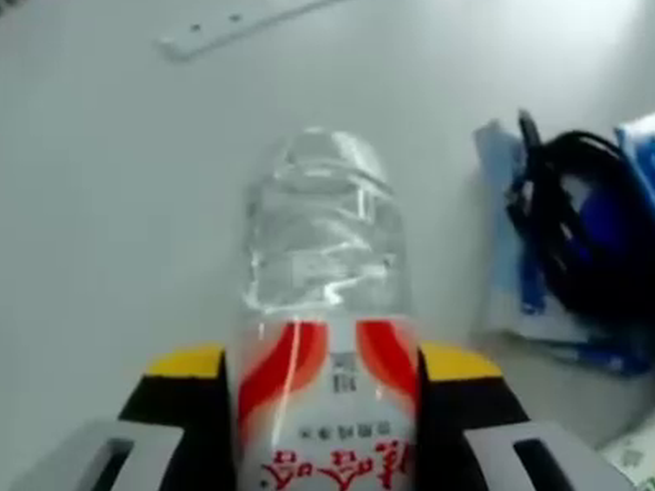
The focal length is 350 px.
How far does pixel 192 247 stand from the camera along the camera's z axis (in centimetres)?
14.8

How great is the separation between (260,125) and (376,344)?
144 millimetres

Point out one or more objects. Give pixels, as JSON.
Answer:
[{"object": "clear water bottle", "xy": [325, 357]}]

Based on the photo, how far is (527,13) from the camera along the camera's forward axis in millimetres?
270

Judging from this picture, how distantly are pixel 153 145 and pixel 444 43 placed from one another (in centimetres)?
22.1

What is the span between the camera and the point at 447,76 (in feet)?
0.677

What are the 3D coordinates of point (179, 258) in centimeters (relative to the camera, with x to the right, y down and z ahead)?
(-6.5, 0.7, 14.5)

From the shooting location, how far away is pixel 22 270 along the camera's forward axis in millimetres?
136

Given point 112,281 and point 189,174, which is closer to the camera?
point 112,281

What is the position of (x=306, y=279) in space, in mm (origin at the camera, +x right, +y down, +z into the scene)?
(-5, 9, 86)

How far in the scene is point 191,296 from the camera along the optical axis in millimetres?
138

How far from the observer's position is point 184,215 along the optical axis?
0.509 feet

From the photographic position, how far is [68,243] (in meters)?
0.146

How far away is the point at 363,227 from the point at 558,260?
89 millimetres

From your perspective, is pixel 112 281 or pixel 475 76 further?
pixel 475 76

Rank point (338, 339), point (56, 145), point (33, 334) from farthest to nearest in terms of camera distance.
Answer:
1. point (56, 145)
2. point (33, 334)
3. point (338, 339)

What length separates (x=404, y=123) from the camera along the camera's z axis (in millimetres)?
184

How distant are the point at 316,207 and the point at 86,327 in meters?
0.121
